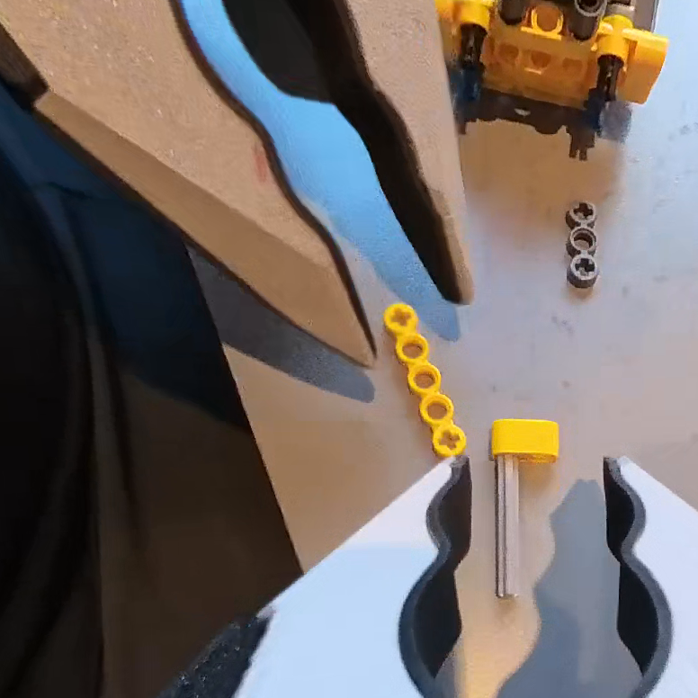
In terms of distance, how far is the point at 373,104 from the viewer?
0.14m

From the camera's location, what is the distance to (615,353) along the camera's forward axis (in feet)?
0.57

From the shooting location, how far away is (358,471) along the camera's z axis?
0.17 m

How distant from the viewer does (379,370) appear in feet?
0.59

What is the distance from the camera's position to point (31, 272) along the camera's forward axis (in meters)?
0.26

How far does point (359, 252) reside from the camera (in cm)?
19.4

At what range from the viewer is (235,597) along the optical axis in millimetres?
227

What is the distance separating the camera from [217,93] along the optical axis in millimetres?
134
